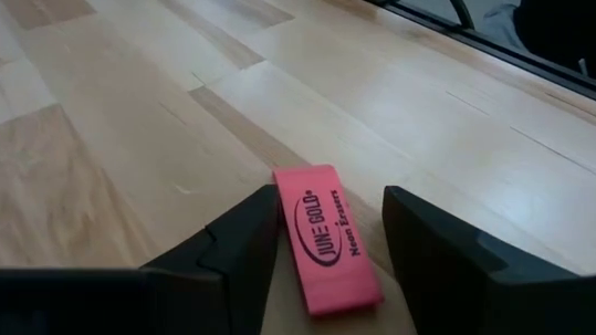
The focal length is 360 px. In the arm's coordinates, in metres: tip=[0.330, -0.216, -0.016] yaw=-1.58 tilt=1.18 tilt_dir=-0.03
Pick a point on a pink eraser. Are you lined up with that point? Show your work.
Pink eraser: pixel (335, 270)
Spot straight below the gripper: (332, 203)
Gap right in the image ≈ -0.001 m
Gap up in the image ≈ -0.022 m
Image right, in the arm's axes = (cos(yaw), sin(yaw)) = (cos(-1.58), sin(-1.58)) = (-0.009, -1.000)
Image up, in the arm's axes = (-sin(yaw), cos(yaw)) = (1.000, -0.009)
Move = gap right × image right + gap up × image up = -0.001 × (-0.009, -1.000) + (-0.022) × (1.000, -0.009) = (-0.022, 0.001) m
Target = tip + move = (0.330, -0.216) + (-0.022, 0.001) = (0.308, -0.215) m
Distance to move = √((-0.022)² + 0.001²) = 0.022 m
Lined up (within 0.02 m)? 0.022 ≥ 0.02, so no
